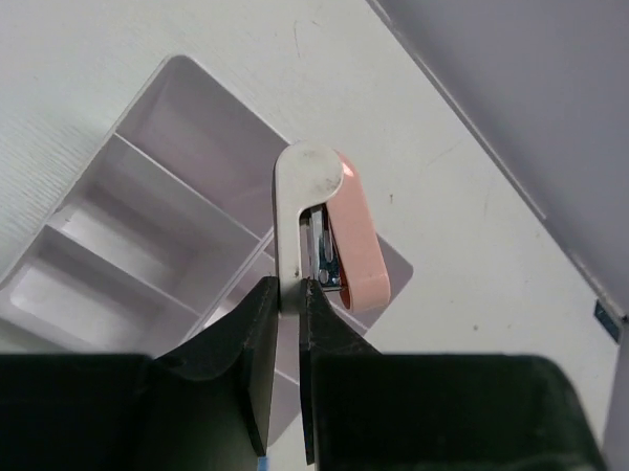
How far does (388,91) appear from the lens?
46.9cm

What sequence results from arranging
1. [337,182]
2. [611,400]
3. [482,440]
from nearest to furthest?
[482,440] → [337,182] → [611,400]

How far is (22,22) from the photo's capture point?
0.274m

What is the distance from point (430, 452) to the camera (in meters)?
0.030

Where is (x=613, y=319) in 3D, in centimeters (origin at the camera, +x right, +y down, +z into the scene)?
(54.0, 15.2, 74.6)

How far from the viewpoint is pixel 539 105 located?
0.508 metres

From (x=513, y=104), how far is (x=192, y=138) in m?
0.436

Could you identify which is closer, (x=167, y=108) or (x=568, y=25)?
(x=167, y=108)

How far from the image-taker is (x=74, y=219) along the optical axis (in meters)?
0.273

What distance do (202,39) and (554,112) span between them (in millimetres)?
419

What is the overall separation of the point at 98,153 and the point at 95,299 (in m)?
0.125

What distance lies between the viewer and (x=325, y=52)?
16.69 inches

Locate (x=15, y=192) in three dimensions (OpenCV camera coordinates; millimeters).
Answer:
(-195, -28, 261)

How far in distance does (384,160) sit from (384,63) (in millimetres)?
115

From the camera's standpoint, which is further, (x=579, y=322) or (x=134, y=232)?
(x=579, y=322)

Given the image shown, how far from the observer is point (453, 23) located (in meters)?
0.479

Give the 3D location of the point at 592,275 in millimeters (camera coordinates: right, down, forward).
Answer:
(480, 70, 713)

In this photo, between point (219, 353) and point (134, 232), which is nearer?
point (219, 353)

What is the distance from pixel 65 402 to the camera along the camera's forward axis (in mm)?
32

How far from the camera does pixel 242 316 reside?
0.104 m

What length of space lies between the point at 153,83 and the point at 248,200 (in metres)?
0.105

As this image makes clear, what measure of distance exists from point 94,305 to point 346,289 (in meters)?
0.206

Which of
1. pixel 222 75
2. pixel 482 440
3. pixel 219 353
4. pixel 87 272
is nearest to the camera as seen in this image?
pixel 482 440
